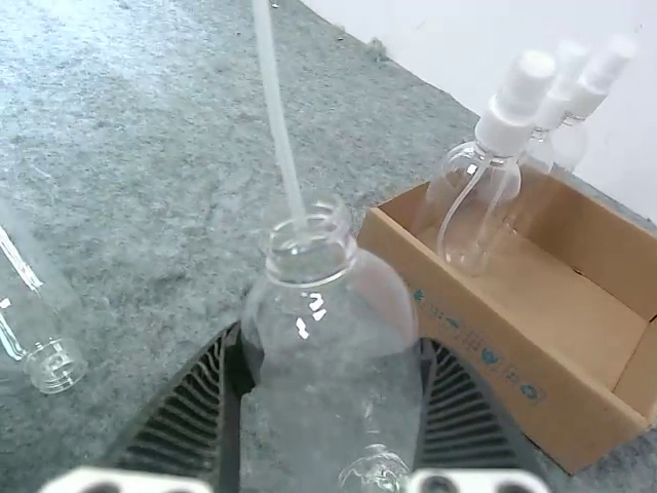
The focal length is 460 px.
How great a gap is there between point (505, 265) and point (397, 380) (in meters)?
0.234

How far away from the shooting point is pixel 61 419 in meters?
0.185

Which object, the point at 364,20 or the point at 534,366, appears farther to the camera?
the point at 364,20

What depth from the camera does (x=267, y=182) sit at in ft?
1.031

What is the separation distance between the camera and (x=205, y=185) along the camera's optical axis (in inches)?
11.67

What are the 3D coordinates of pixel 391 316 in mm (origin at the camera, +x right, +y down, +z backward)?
(13, 17, -112)

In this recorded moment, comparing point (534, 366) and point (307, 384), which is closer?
point (307, 384)

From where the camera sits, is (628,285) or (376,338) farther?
(628,285)

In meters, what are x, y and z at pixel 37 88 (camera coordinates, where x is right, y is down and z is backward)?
(-0.214, -0.113, -0.329)

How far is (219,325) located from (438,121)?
31.5cm

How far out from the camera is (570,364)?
0.208 meters

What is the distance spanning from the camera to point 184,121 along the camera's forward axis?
1.119ft

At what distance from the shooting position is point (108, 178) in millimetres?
280

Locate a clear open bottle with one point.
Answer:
(40,344)

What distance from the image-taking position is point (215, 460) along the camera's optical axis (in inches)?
3.30

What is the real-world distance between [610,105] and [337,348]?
1.370 ft

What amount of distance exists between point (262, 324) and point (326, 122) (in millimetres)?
308

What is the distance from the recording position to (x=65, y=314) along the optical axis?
214 millimetres
